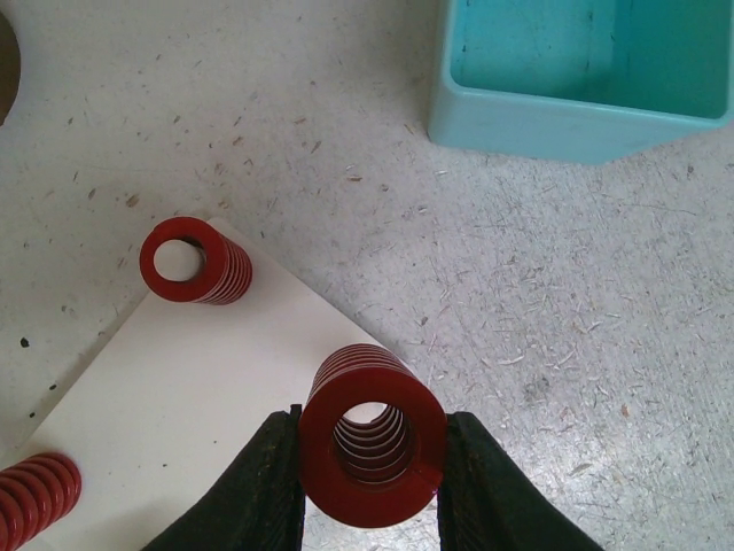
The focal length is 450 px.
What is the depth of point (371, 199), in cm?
22.5
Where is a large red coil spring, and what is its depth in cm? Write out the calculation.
Pixel: (223, 280)
Edge pixels: (193, 301), (200, 219)
Span in the image = sqrt((200 - 193)^2 + (301 - 219)^2) = 82 px
Real span ≈ 2.9 cm
Distance = focal length * real span / span in the image = 450 * 2.9 / 82 = 15.9 cm
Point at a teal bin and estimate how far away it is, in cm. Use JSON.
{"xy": [577, 80], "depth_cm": 23.3}
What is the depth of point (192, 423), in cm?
20.8
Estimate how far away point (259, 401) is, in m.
0.210
